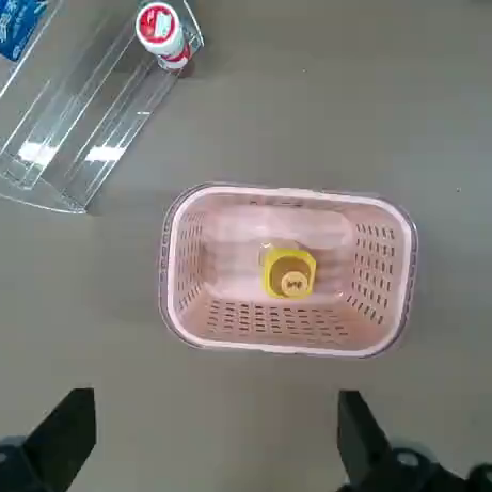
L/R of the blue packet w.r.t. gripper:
Left.
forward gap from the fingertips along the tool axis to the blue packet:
25.3 cm.
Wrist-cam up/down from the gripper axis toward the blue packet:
Up.
